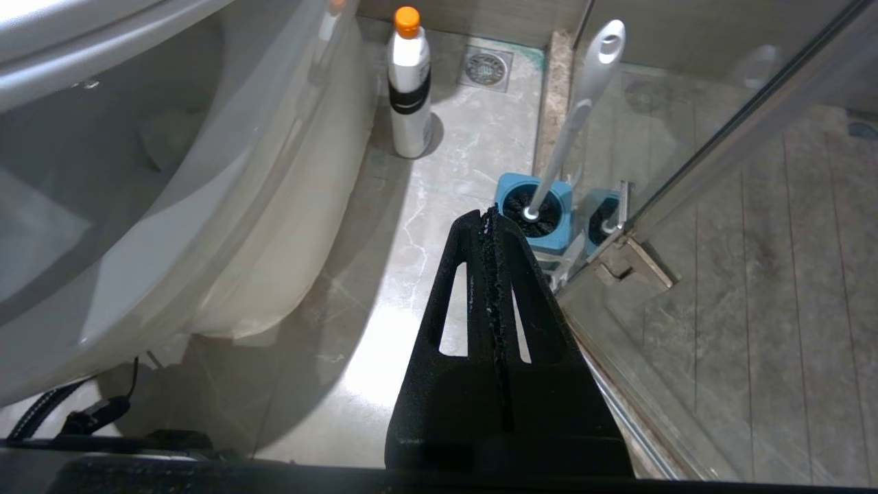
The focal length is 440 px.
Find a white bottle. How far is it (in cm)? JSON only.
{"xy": [410, 82], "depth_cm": 53.0}
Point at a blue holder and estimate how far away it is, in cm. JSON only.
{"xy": [538, 213], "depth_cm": 51.0}
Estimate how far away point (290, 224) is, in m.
0.533
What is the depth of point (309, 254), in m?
0.593
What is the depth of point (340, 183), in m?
0.642
